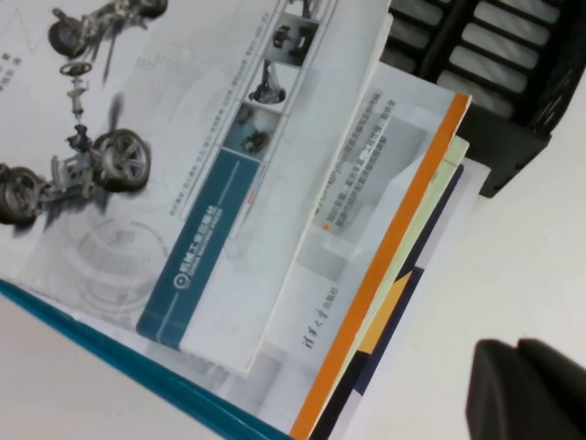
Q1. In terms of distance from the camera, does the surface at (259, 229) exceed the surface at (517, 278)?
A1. No

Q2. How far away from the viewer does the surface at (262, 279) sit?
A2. 24.7 centimetres

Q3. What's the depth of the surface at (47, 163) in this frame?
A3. 26.2 centimetres

